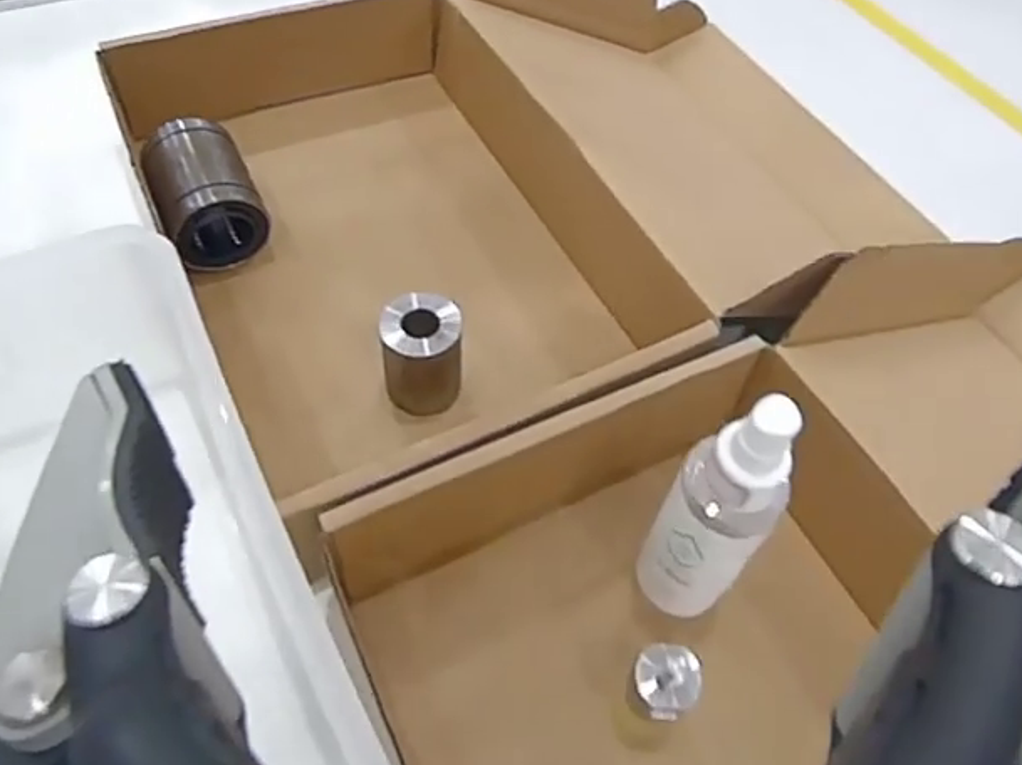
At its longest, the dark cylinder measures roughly nine centimetres.
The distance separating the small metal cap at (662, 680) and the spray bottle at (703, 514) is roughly seven centimetres.
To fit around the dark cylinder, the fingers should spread five centimetres.
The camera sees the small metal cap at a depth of thirty centimetres.
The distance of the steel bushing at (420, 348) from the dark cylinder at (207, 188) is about fifteen centimetres.
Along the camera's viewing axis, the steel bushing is thirty-seven centimetres out.
